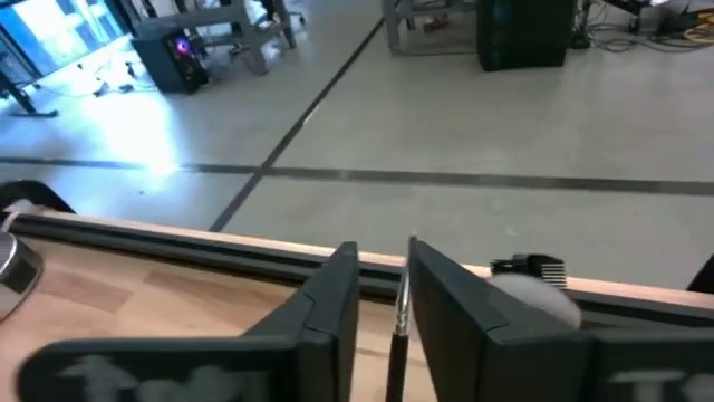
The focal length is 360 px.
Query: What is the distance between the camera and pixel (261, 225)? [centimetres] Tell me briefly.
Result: Pixel (261, 225) sits 162.6 centimetres from the camera.
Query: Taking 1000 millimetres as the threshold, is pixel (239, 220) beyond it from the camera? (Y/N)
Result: Y.
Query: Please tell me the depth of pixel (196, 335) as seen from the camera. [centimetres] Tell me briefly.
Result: Pixel (196, 335) lies at roughly 26.1 centimetres from the camera.
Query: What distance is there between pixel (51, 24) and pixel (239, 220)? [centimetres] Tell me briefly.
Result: The distance from pixel (51, 24) to pixel (239, 220) is 416.5 centimetres.
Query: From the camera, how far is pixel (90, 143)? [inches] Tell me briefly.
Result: From the viewpoint of this photo, pixel (90, 143) is 107.7 inches away.
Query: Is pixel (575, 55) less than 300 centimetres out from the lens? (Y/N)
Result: Y.
